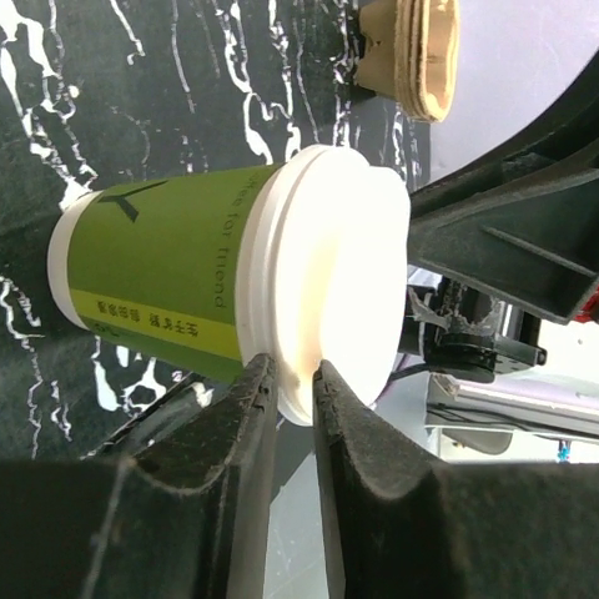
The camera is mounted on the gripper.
How far forward, along the gripper's axis, is the white sip lid at (323,240) from the tips of the jaws, in mm?
=> roughly 31 millimeters
Sideways distance, fingertips to the white sip lid at (323,240), in mm?
=> 9 millimeters to the right
